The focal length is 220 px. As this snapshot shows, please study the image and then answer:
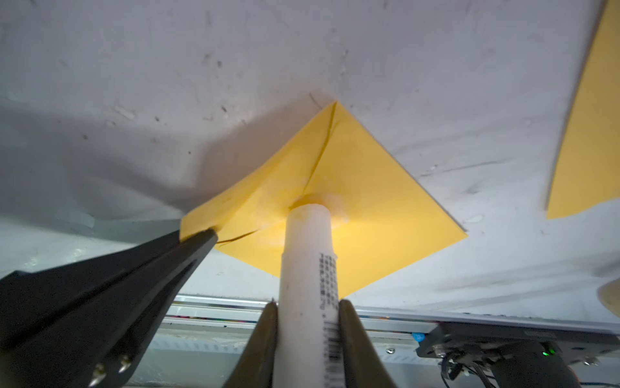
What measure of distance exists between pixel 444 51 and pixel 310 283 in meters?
0.09

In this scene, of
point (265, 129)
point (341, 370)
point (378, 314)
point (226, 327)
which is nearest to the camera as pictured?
point (341, 370)

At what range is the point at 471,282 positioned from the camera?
0.533 feet

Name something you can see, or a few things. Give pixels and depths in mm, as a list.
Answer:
- glue stick (309, 241): 96 mm

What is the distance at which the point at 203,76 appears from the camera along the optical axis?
0.252 feet

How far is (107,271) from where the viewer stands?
3.26 inches

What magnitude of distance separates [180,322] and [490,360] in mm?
308

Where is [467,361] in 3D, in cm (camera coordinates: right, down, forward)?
(16.8, 16.7, 22.6)

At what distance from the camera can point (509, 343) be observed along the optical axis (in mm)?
215

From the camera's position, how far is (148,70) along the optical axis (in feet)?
0.25

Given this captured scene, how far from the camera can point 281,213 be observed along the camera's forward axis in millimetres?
118

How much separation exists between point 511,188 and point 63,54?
0.19m

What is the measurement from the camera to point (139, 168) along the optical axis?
0.333 ft

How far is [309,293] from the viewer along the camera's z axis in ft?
0.27

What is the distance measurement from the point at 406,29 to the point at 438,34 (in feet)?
0.04

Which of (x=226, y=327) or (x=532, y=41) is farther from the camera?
(x=226, y=327)

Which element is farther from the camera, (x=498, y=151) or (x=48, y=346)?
(x=498, y=151)

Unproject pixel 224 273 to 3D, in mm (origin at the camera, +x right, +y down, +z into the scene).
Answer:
(-59, 56, 156)
